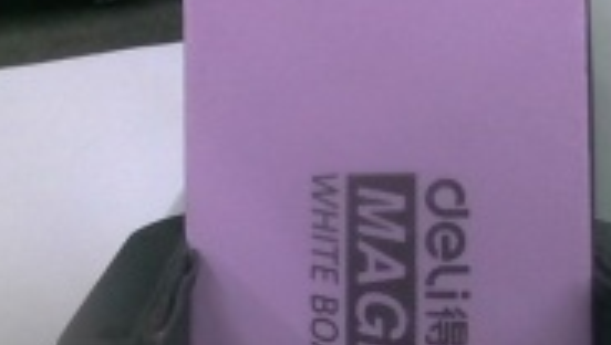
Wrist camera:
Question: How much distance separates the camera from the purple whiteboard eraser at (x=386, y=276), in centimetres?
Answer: 8.6

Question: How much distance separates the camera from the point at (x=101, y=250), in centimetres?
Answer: 37.6

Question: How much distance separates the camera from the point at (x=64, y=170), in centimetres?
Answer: 40.6

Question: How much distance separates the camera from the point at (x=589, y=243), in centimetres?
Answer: 8.3

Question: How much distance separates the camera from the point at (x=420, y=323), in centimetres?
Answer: 8.5

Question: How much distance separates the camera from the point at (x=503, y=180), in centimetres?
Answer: 8.5

